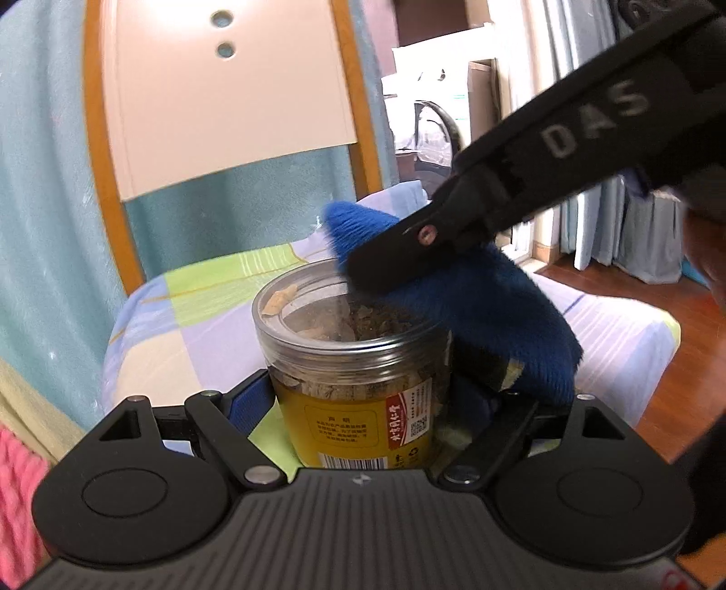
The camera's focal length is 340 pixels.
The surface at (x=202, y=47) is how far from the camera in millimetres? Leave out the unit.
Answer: 304
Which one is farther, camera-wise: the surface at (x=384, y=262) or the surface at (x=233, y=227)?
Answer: surface at (x=233, y=227)
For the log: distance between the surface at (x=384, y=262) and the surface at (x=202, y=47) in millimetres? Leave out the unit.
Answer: 417
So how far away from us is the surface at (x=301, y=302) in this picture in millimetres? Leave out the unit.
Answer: 138
